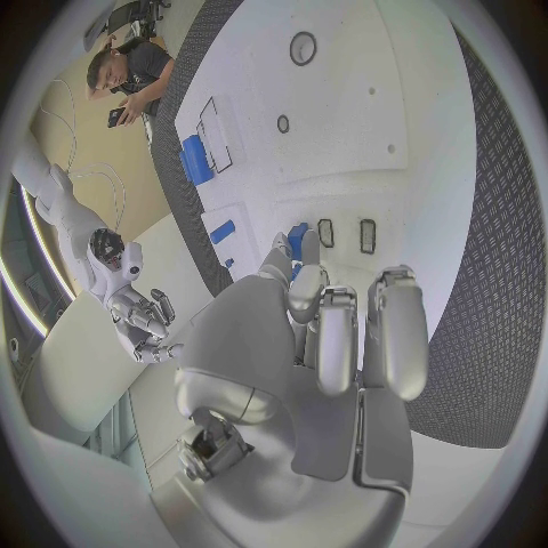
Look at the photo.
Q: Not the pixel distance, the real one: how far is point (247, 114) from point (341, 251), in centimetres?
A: Approx. 14.1 cm.
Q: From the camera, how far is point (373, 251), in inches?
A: Approx. 4.2 in.
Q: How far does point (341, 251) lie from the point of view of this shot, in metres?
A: Approx. 0.127 m.
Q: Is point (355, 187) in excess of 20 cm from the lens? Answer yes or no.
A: No.
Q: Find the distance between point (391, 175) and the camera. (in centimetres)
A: Approx. 7.5 cm.
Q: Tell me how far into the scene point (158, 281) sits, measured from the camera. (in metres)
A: Approx. 1.182 m.
